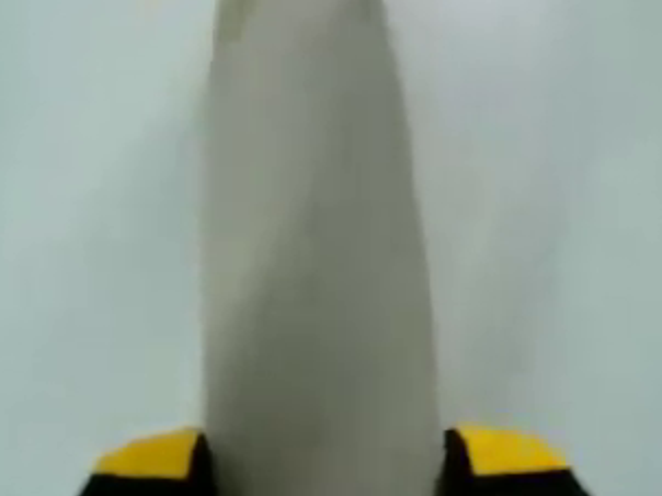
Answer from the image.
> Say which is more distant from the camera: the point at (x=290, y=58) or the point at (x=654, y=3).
point at (x=654, y=3)
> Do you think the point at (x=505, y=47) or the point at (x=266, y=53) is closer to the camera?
point at (x=266, y=53)
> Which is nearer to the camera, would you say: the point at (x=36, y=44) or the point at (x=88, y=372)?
point at (x=88, y=372)
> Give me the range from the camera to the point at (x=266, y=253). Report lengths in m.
0.114
